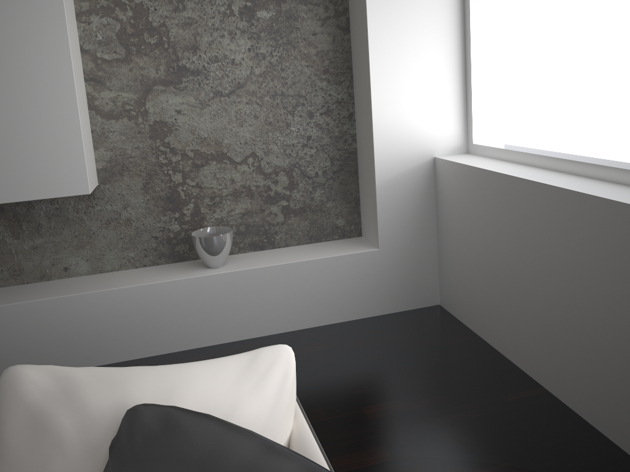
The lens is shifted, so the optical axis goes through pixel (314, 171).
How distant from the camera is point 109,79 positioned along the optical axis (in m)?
2.80

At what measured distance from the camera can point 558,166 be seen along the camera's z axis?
2.34 m

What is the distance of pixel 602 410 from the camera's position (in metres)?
1.94

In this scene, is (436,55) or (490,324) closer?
(490,324)

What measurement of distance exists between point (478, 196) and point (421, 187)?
46cm

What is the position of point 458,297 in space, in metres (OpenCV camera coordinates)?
(0.77, 0.68, 2.92)

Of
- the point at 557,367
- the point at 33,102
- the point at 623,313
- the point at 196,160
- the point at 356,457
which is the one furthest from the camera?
the point at 196,160

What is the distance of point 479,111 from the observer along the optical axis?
2.98 m

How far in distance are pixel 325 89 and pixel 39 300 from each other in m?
1.83

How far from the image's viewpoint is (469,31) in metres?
2.91

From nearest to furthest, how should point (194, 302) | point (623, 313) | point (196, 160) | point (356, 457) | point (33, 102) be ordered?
point (623, 313)
point (356, 457)
point (33, 102)
point (194, 302)
point (196, 160)

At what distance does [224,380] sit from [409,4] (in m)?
2.34

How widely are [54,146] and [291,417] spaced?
1968 millimetres

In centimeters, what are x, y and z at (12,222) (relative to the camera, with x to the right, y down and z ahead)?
(-155, 27, 278)

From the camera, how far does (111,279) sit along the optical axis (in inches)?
111

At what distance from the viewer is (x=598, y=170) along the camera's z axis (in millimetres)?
2116

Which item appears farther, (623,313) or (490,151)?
(490,151)

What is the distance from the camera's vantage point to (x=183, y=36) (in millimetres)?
2864

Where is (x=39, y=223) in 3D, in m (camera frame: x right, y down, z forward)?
(-1.43, 0.27, 2.81)

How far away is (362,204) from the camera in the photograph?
10.5 feet

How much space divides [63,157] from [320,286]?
1453 millimetres

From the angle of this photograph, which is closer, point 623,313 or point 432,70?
point 623,313

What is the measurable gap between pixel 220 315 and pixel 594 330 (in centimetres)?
175
